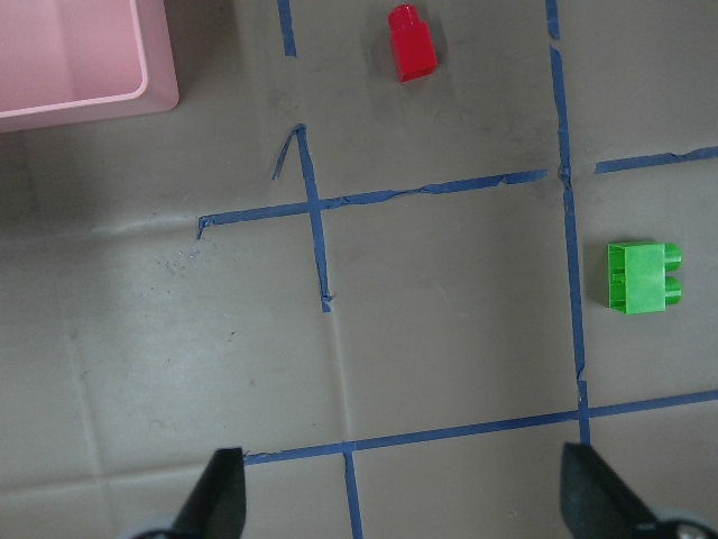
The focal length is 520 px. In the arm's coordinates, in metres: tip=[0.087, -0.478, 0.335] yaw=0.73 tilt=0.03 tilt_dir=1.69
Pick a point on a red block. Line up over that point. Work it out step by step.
Red block: at (412, 45)
Spot straight below the gripper: (370, 304)
Error right in the picture ≈ 0.038 m
Error up in the picture ≈ 0.227 m
Picture right, in the arm's axes = (cos(yaw), sin(yaw)) = (cos(0.73), sin(0.73)) = (0.745, 0.667)
Picture up, in the arm's axes = (-sin(yaw), cos(yaw)) = (-0.667, 0.745)
Move = error right × picture right + error up × picture up = 0.038 × (0.745, 0.667) + 0.227 × (-0.667, 0.745) = (-0.123, 0.194) m
New position = tip + move = (0.087, -0.478) + (-0.123, 0.194) = (-0.036, -0.284) m
Distance to move = √((-0.123)² + 0.194²) = 0.230 m
Already lined up (within 0.02 m)? 0.230 ≥ 0.02, so no
